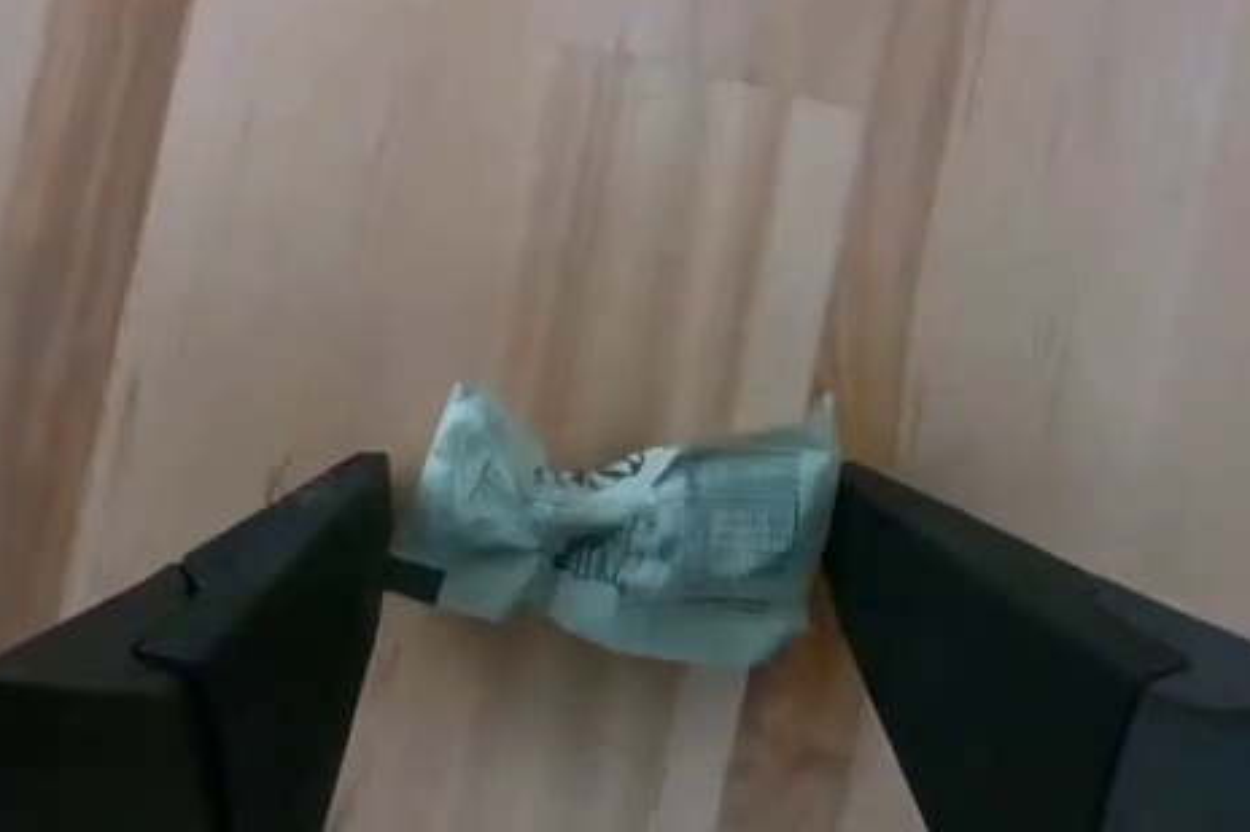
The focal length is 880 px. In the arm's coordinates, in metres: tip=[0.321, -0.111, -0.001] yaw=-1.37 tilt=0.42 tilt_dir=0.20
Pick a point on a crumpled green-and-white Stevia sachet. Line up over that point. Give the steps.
Crumpled green-and-white Stevia sachet: pixel (629, 547)
Going straight down, the gripper lands at: (620, 506)
Offset right in the image ≈ 0.000 m
Offset up in the image ≈ -0.004 m
Image right, in the arm's axes = (cos(yaw), sin(yaw)) = (cos(-1.37), sin(-1.37)) = (0.199, -0.980)
Image up, in the arm's axes = (-sin(yaw), cos(yaw)) = (0.980, 0.199)
Move = offset right × image right + offset up × image up = 0.000 × (0.199, -0.980) + (-0.004) × (0.980, 0.199) = (-0.004, -0.001) m
New position = tip + move = (0.321, -0.111) + (-0.004, -0.001) = (0.317, -0.112) m
Length of the move = √((-0.004)² + (-0.001)²) = 0.004 m
Lined up to begin with (within 0.02 m)? 0.004 < 0.02, so yes
